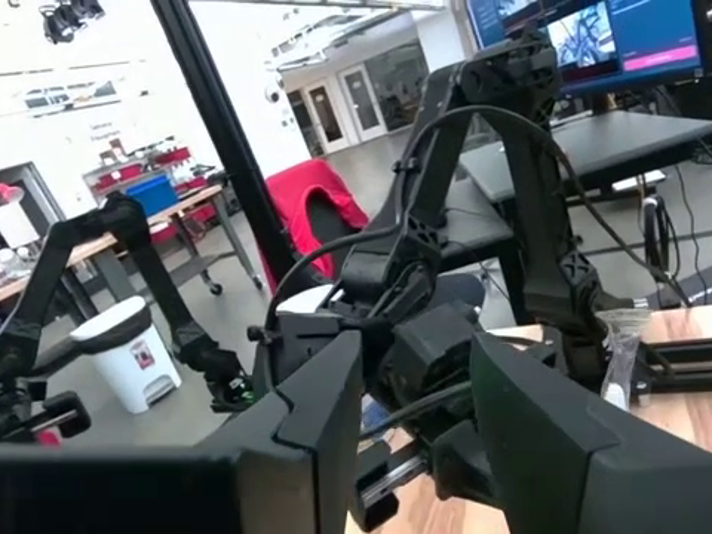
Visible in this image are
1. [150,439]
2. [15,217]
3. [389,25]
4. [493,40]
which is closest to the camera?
[493,40]

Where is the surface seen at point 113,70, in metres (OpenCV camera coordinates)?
(-2.307, -1.874, 4.637)

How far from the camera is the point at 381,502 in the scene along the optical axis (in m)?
0.31

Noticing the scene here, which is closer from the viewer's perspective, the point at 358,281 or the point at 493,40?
the point at 358,281

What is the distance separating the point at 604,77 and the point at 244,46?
393.9cm

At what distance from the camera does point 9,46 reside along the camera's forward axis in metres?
4.08

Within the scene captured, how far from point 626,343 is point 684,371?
0.07 metres

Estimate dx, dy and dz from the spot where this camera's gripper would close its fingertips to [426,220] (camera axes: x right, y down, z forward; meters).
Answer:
(0.045, -0.058, 0.291)

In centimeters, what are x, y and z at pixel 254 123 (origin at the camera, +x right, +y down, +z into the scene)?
(-89.9, -127.4, 431.3)

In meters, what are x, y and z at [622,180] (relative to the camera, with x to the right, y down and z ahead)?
(0.543, -0.177, 0.960)

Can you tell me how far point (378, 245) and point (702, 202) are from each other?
3151 millimetres

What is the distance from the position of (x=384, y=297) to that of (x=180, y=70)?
0.42 meters

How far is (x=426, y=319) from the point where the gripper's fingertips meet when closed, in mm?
211

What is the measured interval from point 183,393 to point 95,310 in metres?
1.02

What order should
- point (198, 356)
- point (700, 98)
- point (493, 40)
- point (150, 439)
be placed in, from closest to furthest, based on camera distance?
point (198, 356), point (493, 40), point (150, 439), point (700, 98)

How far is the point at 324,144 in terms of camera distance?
199.25 inches

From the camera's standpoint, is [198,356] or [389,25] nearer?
[198,356]

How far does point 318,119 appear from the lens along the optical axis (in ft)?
16.45

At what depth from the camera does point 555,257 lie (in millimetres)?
520

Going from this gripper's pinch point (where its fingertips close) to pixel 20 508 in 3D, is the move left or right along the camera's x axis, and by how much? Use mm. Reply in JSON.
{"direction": "left", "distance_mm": 39}

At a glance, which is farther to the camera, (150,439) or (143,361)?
(143,361)

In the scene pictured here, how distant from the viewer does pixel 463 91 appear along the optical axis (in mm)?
408

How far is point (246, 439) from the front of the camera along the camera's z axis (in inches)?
2.40

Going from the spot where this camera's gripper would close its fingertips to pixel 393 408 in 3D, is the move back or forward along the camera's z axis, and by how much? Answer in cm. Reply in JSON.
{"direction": "forward", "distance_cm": 23.9}

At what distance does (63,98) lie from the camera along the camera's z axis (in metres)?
4.41

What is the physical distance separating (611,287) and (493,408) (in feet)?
8.37

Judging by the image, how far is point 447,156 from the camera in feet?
1.33
